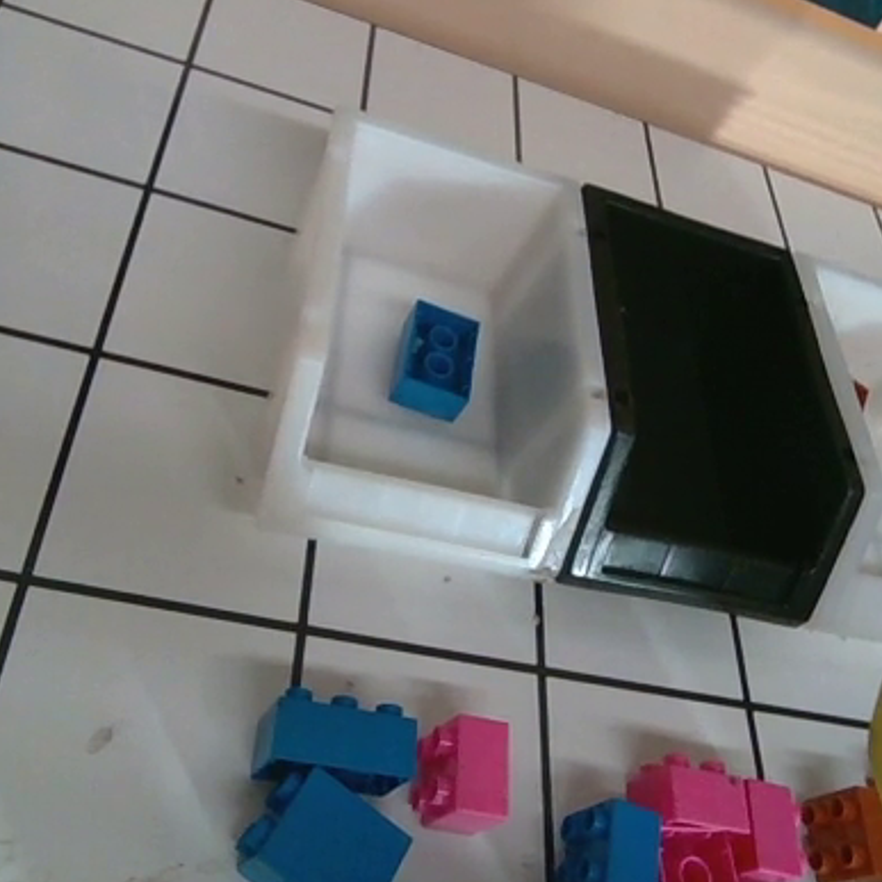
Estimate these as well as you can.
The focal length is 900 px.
* **the pink brick at (459,785) ↔ the white bin at (409,219) distance:** 24.7 centimetres
* **the white bin at (409,219) - width:** 12.2 centimetres
* **camera-nearest of the orange-brown brick at (851,842) and the white bin at (409,219):** the orange-brown brick
